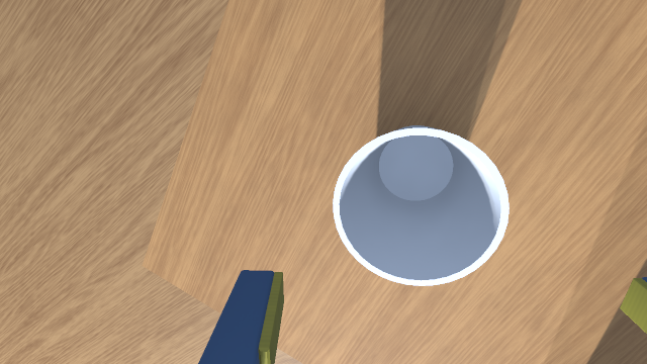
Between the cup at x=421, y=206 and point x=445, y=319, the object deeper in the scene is point x=445, y=319.
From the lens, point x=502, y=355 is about 246 millimetres away.
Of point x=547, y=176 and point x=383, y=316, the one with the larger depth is point x=383, y=316.
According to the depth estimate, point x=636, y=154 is 189 millimetres from the camera.
